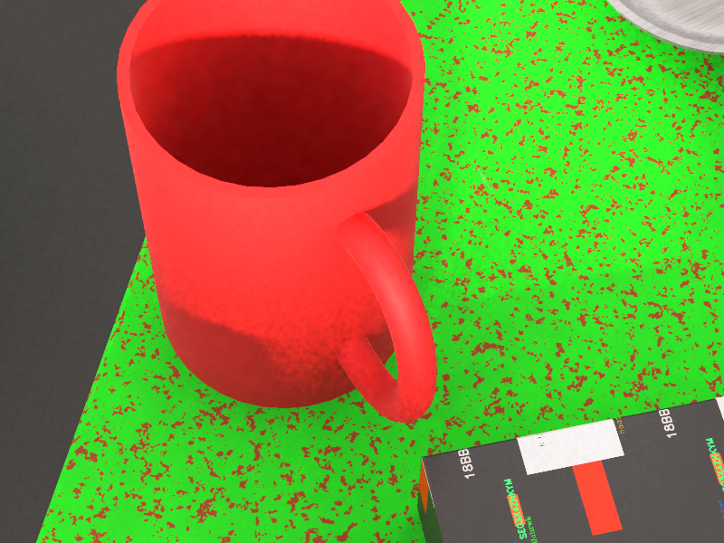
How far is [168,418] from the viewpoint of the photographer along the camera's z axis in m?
0.51

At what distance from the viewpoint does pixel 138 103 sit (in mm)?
448

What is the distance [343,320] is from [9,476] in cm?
102.2

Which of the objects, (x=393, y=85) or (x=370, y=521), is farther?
(x=370, y=521)

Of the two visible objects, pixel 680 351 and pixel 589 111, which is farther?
pixel 589 111

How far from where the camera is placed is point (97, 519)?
0.49m

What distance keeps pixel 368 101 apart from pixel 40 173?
1143 millimetres

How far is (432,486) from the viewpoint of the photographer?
460mm

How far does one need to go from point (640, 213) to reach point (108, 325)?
1.02m

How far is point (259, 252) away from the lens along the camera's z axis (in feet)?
1.42

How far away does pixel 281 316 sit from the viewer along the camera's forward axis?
18.19 inches

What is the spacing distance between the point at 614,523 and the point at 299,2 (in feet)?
0.52

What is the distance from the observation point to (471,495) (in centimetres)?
45.9

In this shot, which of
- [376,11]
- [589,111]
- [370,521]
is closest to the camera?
[376,11]

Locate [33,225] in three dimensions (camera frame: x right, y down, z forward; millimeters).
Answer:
(-290, -40, 1561)

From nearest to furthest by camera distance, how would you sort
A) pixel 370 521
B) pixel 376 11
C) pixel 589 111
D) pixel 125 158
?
pixel 376 11, pixel 370 521, pixel 589 111, pixel 125 158

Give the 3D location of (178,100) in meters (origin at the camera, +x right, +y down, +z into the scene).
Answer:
(-0.050, -0.046, 0.479)

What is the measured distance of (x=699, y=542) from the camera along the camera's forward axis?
45.3 centimetres

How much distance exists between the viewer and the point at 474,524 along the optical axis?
45.5 centimetres

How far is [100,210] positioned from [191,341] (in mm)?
1092

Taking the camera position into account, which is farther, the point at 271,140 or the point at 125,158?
the point at 125,158

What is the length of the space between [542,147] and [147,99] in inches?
5.93

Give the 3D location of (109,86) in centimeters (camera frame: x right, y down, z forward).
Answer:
(-23.4, -17.2, 163.7)
